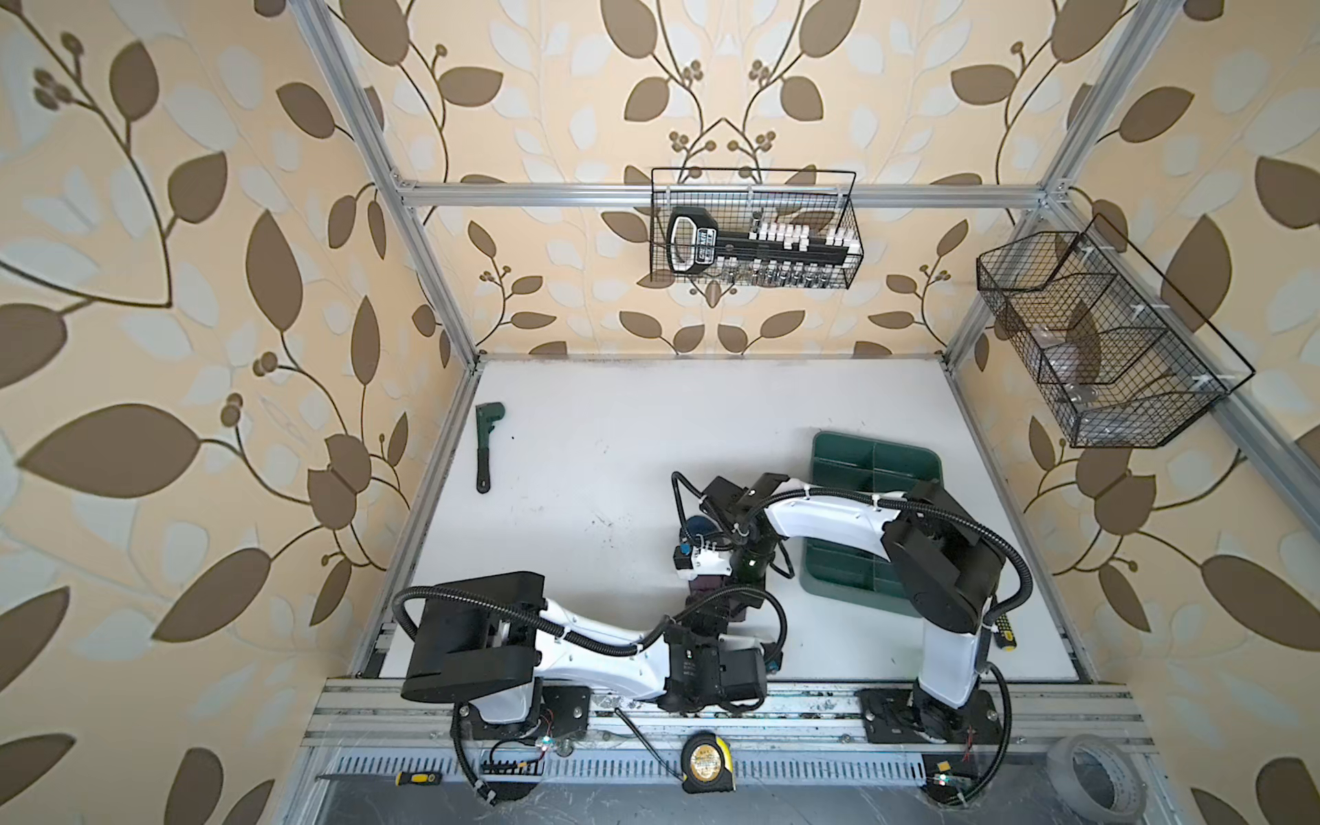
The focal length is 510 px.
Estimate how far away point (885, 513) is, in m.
0.535
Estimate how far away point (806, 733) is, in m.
0.739
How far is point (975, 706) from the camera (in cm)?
65.7
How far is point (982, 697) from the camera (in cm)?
76.3
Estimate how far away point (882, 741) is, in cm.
72.7
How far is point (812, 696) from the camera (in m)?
0.778
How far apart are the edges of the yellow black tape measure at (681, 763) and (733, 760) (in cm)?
7.1
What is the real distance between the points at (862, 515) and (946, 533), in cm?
8.6
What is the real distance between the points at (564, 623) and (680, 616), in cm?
21.7
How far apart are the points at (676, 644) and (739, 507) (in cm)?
19.5
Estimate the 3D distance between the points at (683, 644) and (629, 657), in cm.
9.5
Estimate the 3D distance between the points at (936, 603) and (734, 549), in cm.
33.7
